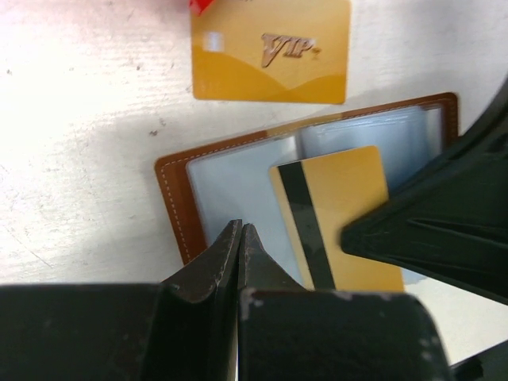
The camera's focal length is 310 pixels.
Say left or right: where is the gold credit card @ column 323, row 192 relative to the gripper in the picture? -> Right.
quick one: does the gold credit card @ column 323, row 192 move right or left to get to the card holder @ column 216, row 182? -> Left.
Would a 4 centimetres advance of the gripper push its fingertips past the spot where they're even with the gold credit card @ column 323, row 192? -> Yes.
